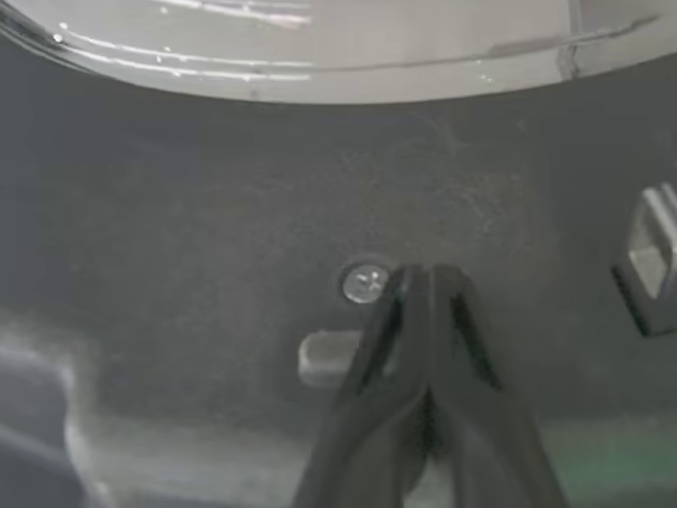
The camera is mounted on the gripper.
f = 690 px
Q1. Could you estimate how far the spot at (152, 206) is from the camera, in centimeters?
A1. 13.5

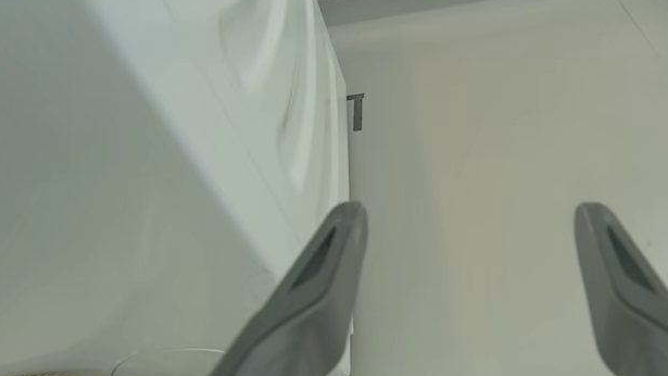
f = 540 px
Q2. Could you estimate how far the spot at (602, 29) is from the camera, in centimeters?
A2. 73.6

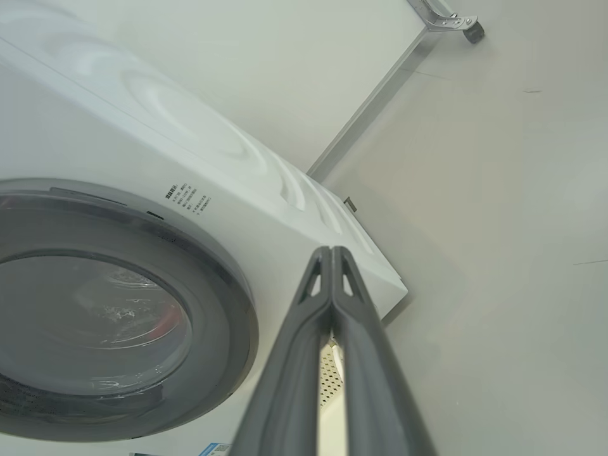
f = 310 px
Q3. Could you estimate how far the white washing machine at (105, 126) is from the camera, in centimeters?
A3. 34.0

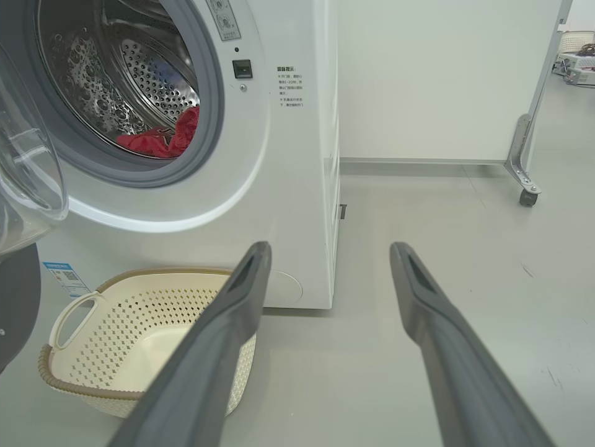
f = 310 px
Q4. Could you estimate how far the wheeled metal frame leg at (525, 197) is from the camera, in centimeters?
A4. 84.9

